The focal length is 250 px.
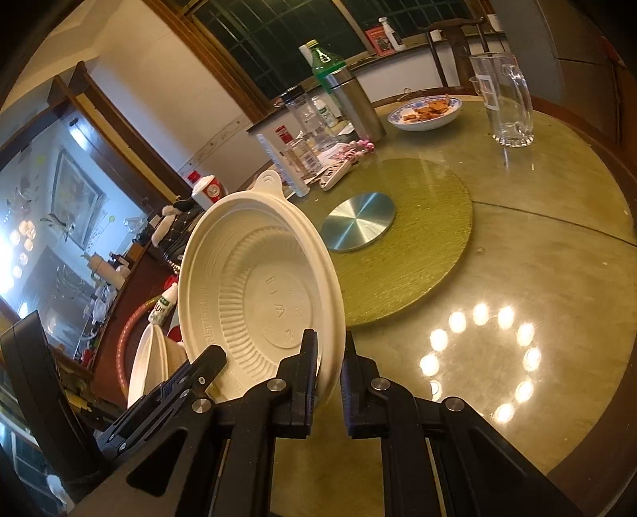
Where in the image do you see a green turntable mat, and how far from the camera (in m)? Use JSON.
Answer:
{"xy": [422, 247], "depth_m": 0.271}

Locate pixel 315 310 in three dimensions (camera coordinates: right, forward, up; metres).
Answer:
(-0.006, 0.155, -0.024)

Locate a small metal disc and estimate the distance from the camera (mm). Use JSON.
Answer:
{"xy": [358, 222], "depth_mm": 349}

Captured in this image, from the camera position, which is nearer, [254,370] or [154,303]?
[254,370]

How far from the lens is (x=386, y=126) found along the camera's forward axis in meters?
0.548

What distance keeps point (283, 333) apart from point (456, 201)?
0.268 m

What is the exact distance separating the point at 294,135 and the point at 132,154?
48.62 inches

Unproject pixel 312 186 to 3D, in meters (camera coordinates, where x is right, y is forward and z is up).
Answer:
(-0.028, 0.506, 0.189)

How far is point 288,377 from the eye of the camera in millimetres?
89

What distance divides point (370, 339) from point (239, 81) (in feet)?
5.984

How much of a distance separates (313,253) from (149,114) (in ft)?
7.370

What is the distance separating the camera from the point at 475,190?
29.4cm

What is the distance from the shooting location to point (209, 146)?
1.571 meters

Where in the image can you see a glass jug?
(504, 100)

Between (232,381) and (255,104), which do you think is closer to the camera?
(232,381)

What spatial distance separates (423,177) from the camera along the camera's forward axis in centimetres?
34.2

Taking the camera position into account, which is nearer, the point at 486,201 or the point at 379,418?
the point at 379,418

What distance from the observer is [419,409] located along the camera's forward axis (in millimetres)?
69

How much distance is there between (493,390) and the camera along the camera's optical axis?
16.0cm

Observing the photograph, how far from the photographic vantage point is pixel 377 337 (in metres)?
0.257
